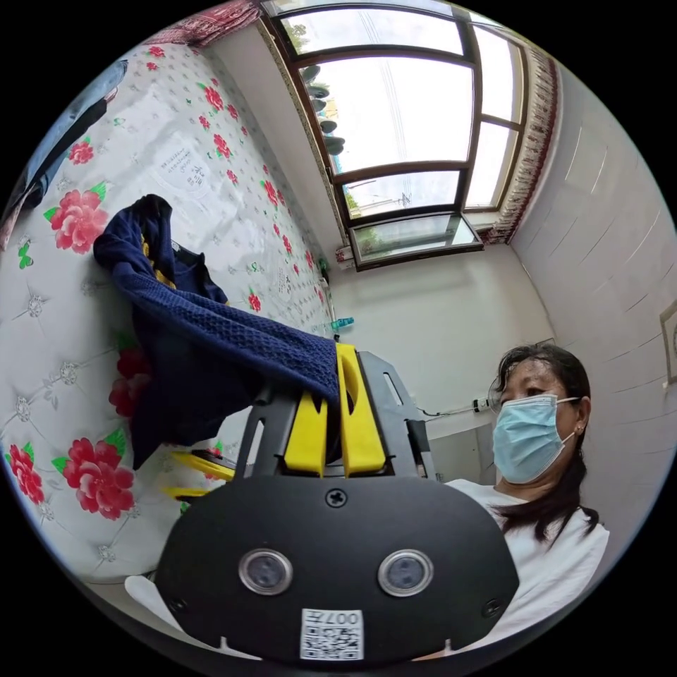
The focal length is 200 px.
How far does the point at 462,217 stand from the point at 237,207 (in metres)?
2.532

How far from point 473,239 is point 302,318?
214.0 cm

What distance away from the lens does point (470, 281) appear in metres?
2.001

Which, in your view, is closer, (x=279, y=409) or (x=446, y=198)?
(x=279, y=409)

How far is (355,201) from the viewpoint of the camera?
1.900 meters

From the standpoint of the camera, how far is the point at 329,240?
6.781 ft

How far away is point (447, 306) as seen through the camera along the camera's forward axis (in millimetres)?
2001

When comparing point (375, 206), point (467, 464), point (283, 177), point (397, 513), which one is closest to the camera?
point (397, 513)

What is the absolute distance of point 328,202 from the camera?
1602 mm

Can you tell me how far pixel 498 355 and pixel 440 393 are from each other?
816 millimetres

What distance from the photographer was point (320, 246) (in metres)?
2.133

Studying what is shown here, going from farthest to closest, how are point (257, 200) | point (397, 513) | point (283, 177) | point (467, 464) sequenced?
point (467, 464) → point (283, 177) → point (257, 200) → point (397, 513)

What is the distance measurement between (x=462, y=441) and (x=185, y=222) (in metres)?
2.511

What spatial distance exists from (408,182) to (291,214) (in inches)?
53.18

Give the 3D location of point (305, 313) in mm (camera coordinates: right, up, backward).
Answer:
(-263, 220, -1372)

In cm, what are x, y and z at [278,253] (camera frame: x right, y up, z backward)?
(-38.3, 54.3, -107.8)

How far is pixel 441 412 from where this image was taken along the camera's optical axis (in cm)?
177.0

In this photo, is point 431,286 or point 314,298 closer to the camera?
point 314,298

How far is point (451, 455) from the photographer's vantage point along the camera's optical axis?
5.462 feet

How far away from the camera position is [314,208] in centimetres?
165.7

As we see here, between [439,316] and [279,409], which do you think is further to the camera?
[439,316]

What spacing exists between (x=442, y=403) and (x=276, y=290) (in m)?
1.800

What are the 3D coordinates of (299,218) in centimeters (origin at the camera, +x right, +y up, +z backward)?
(-41.9, 123.3, -168.7)
